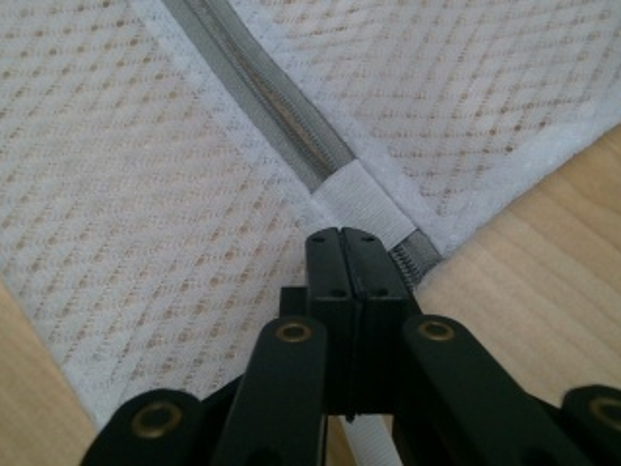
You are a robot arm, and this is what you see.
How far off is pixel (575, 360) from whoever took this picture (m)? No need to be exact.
0.12 m

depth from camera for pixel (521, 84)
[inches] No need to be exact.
5 in

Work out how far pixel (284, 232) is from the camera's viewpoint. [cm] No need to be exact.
11 cm

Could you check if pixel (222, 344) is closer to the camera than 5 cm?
nope

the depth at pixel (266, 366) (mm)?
62 mm

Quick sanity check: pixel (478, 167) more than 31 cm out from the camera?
nope

